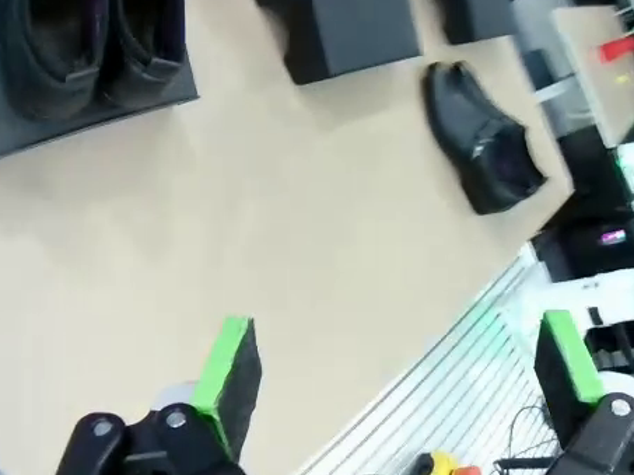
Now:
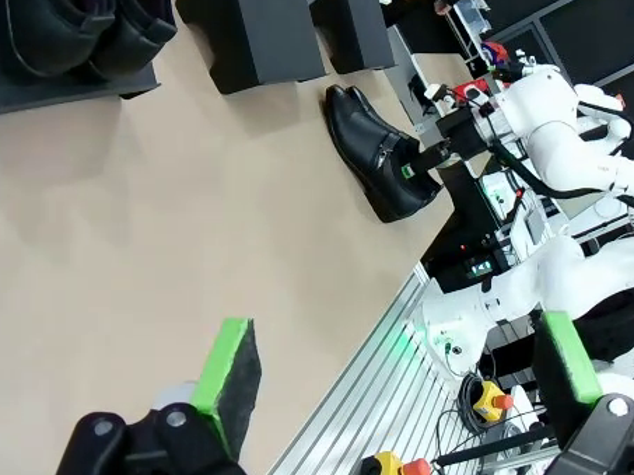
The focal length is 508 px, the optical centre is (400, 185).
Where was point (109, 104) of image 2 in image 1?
[157, 113]
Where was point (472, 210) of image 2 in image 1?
[604, 180]
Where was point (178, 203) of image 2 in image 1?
[227, 211]
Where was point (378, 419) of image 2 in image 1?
[447, 412]
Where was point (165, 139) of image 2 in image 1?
[221, 141]
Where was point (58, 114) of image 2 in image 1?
[99, 127]
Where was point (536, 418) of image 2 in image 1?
hidden
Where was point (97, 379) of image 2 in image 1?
[118, 388]
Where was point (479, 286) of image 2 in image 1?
[583, 282]
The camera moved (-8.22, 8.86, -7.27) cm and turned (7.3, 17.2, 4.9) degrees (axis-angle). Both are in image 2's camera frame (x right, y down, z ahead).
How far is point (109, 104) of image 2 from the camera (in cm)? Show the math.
Match in image 1: (157, 113)
Lens distortion: too large to triangulate
Depth: about 45.9 cm
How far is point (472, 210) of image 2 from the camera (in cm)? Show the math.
Match in image 1: (604, 180)
Lens distortion: too large to triangulate
Depth: about 221.0 cm
